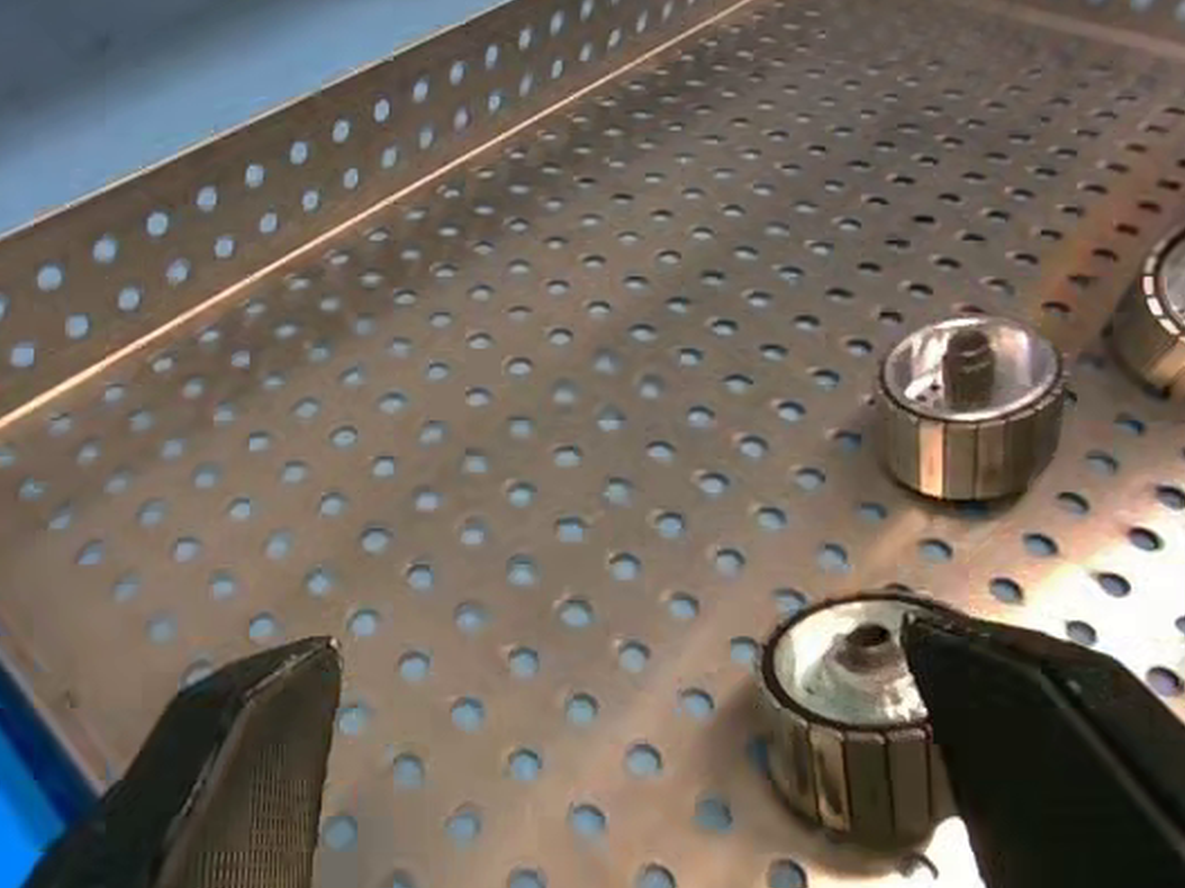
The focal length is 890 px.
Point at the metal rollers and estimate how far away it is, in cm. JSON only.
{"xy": [860, 709], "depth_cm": 14.9}
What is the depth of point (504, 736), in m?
0.178
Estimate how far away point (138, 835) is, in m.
0.064
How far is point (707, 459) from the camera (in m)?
0.220
